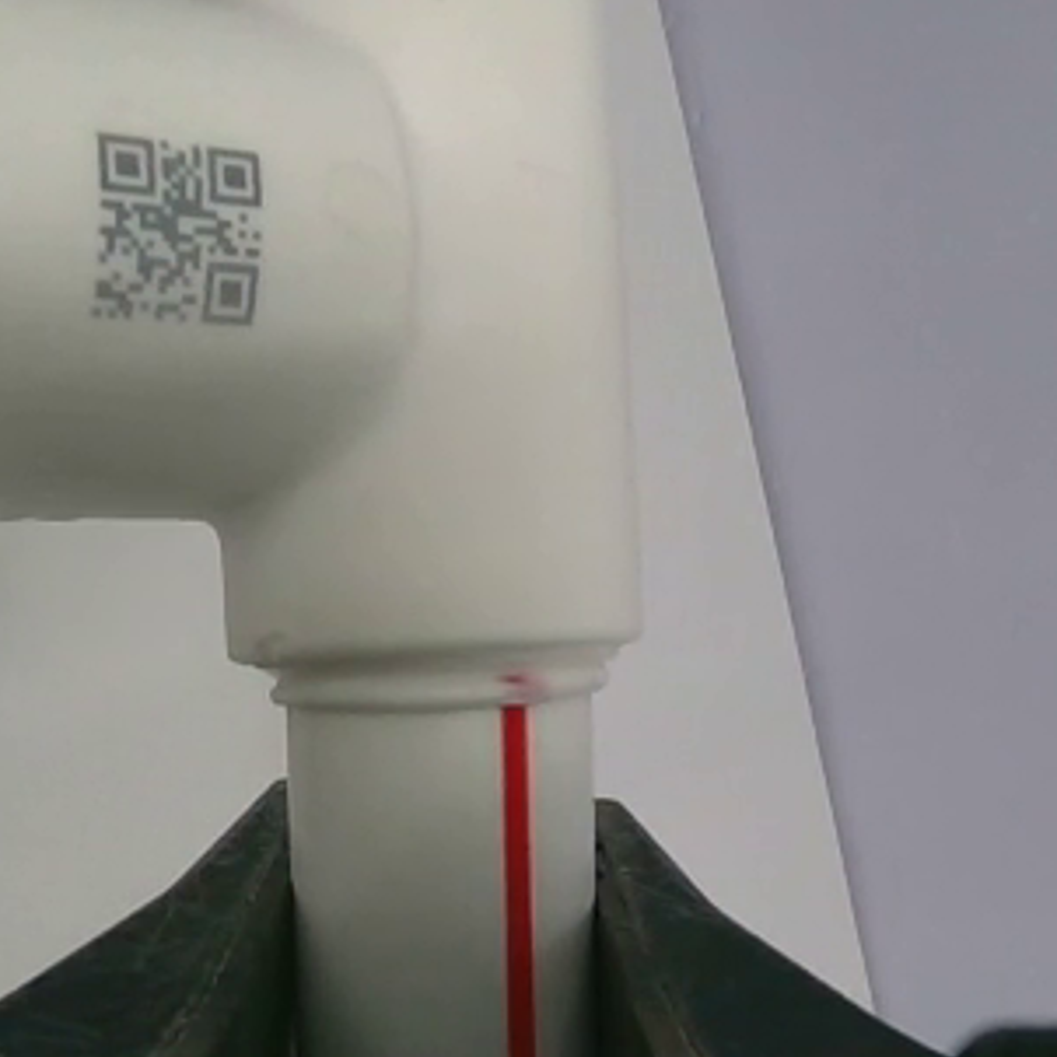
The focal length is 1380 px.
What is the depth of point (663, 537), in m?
0.645
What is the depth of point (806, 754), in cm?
69.8
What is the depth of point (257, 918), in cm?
10.4
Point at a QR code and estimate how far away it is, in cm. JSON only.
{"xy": [180, 208], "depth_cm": 8.4}
